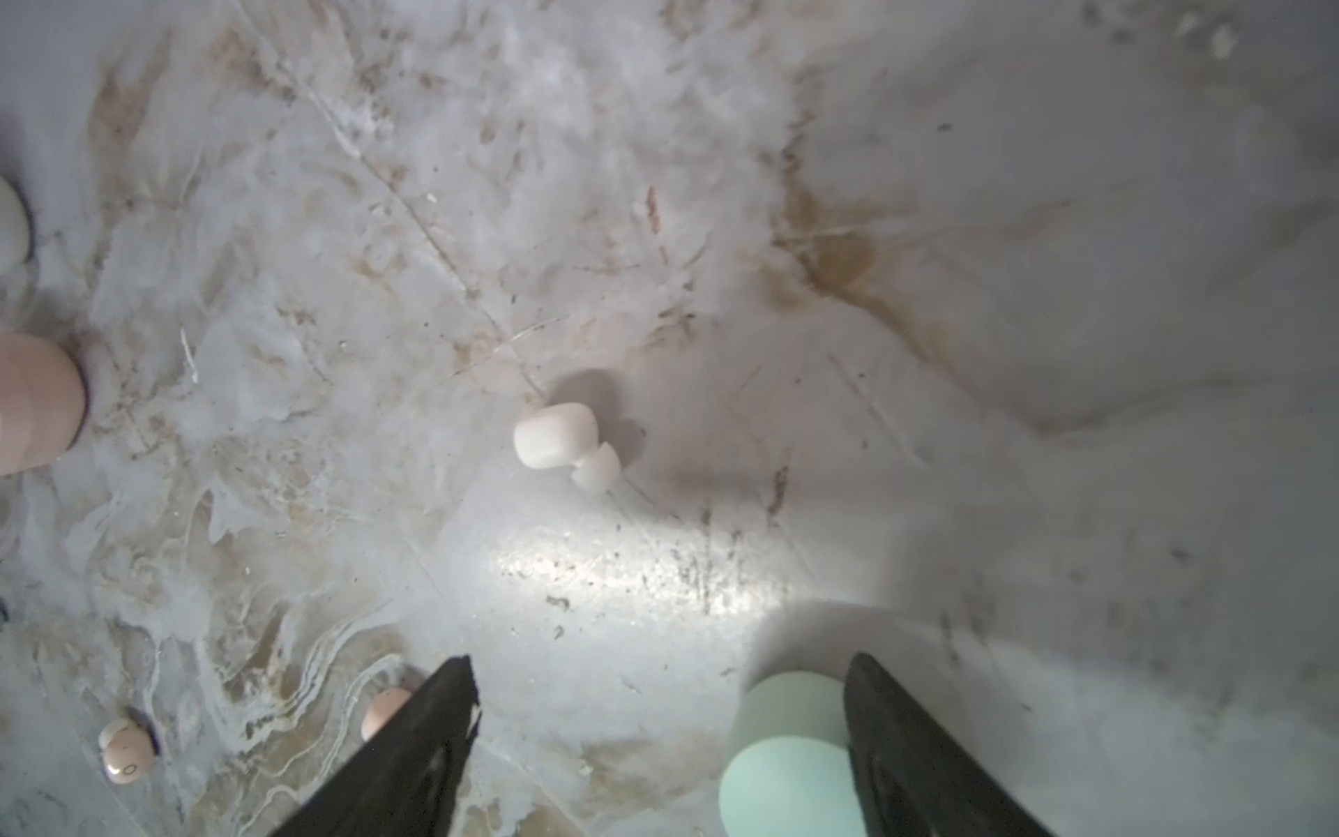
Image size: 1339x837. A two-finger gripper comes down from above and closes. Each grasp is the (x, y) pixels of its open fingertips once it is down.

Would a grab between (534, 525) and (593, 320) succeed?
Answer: Yes

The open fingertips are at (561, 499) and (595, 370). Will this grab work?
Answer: Yes

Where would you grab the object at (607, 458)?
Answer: [[564, 510], [597, 359]]

